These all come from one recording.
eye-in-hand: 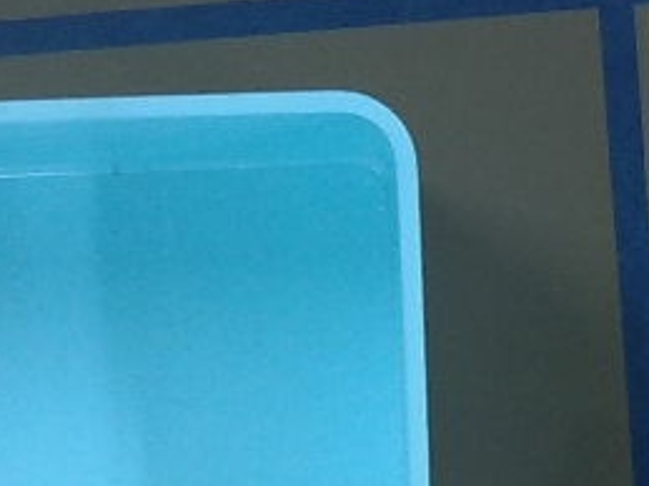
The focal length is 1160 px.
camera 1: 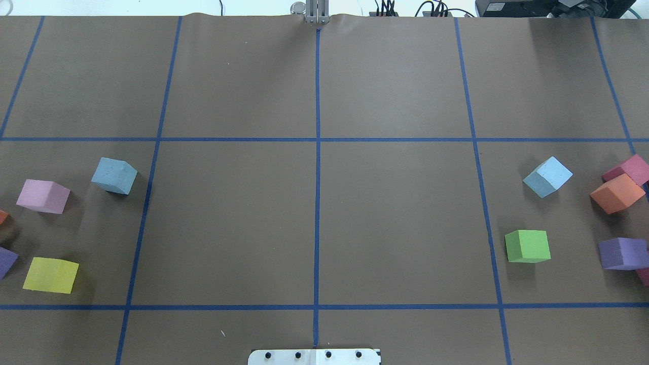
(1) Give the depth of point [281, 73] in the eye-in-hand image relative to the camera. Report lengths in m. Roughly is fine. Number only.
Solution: 0.33
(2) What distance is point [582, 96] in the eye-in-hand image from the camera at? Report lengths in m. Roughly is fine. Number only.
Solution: 0.32
